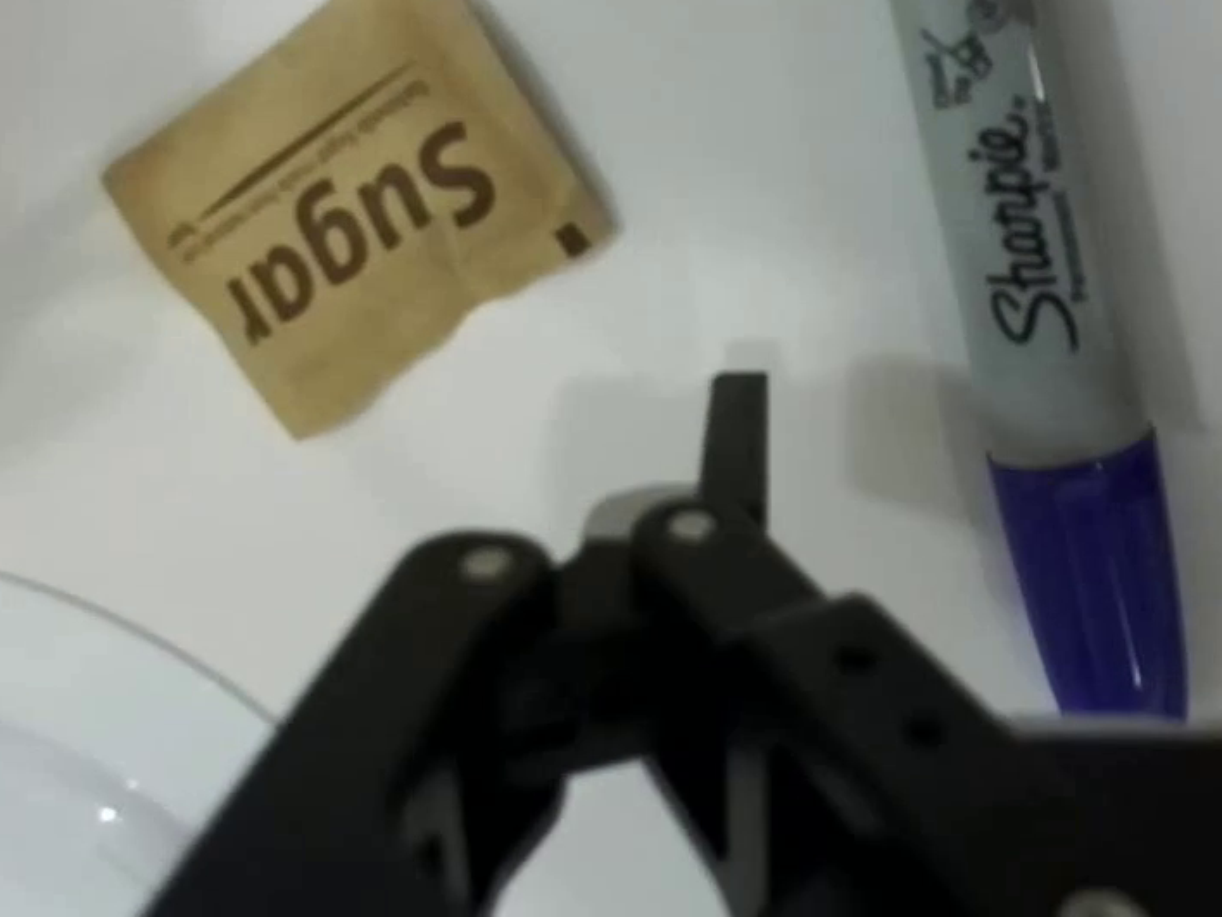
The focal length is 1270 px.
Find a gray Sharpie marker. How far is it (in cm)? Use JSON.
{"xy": [1014, 208], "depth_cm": 16.1}
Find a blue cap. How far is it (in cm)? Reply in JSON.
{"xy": [1096, 570], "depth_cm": 17.3}
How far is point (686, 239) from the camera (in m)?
0.179
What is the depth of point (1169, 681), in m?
0.179
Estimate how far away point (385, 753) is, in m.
0.091
